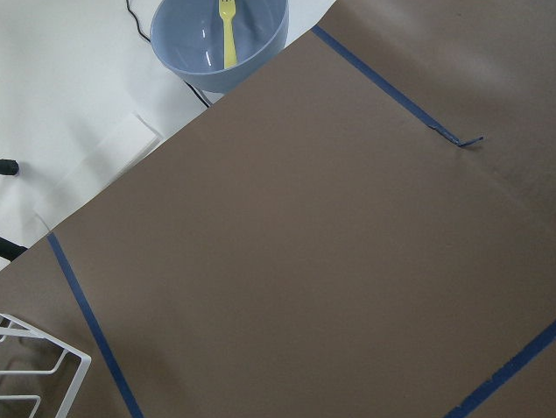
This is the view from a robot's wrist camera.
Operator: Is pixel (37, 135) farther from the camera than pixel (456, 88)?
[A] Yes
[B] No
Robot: [A] Yes
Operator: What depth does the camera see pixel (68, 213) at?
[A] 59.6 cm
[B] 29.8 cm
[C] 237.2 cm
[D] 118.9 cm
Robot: [A] 59.6 cm
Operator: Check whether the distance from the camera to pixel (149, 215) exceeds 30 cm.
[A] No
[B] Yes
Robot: [B] Yes
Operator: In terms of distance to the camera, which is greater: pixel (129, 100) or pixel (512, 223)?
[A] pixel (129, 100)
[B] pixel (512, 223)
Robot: [A] pixel (129, 100)
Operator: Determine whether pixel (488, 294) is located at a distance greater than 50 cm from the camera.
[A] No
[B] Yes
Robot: [A] No
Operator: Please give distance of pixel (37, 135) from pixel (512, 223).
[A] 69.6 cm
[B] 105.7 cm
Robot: [A] 69.6 cm
